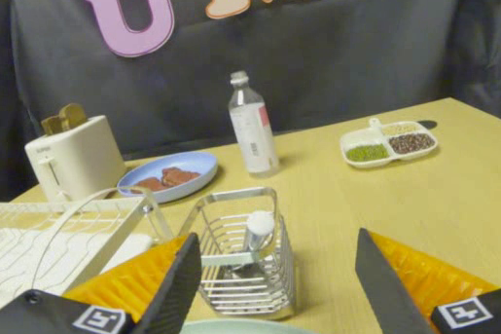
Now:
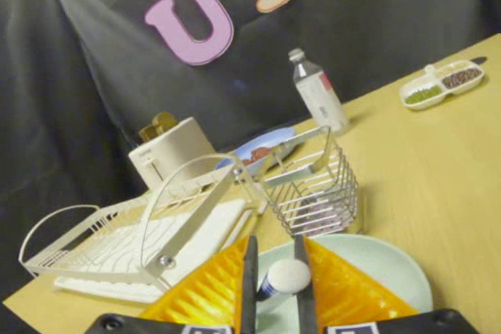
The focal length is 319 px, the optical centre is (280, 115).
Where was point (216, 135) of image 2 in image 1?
[125, 138]
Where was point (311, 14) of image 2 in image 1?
[262, 31]
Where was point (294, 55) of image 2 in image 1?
[237, 78]
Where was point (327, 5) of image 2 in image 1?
[281, 26]
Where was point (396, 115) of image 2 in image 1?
[333, 168]
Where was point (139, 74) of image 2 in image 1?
[60, 53]
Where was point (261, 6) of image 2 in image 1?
[211, 10]
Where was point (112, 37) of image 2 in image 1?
[45, 4]
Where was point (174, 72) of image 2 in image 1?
[98, 58]
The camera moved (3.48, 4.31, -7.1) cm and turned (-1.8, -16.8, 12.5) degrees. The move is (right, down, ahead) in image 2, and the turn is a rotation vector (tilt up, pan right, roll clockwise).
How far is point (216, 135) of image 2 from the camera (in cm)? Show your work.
Same point in image 1: (125, 138)
Lens distortion: too large to triangulate
Estimated depth ~ 107.1 cm
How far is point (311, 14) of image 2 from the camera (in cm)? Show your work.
Same point in image 1: (262, 31)
Lens distortion: too large to triangulate
Estimated depth ~ 84.0 cm
